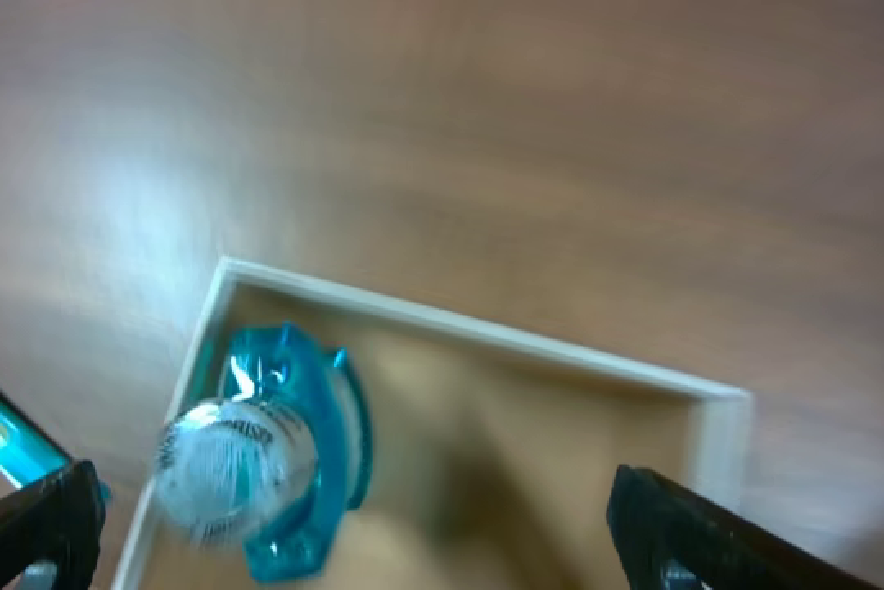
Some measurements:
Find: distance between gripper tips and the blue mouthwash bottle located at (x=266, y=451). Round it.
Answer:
Approximately 1 inch.
